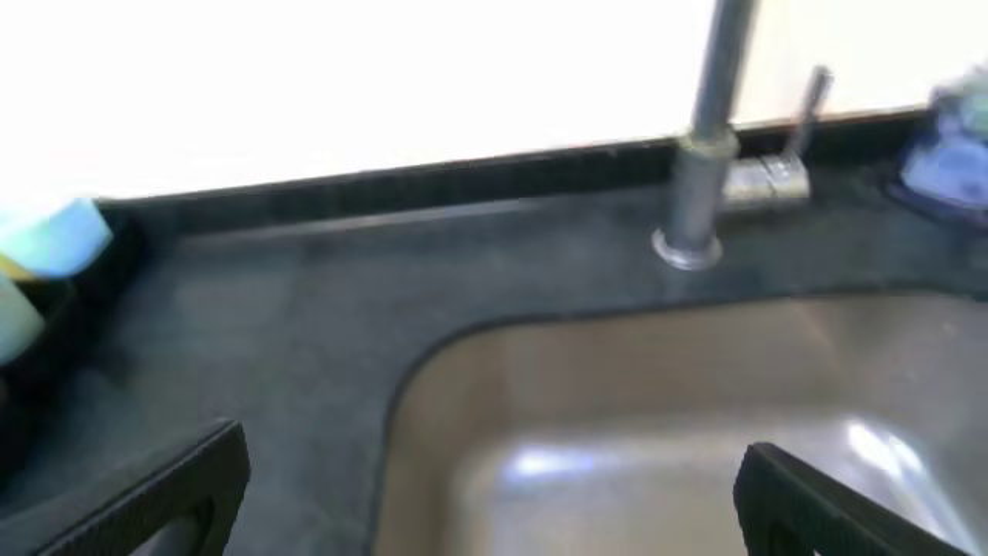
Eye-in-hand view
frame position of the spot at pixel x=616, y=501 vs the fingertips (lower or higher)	lower
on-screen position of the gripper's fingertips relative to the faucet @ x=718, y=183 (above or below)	below
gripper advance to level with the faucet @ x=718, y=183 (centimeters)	25.2
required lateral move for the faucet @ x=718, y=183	right
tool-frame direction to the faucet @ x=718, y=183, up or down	down
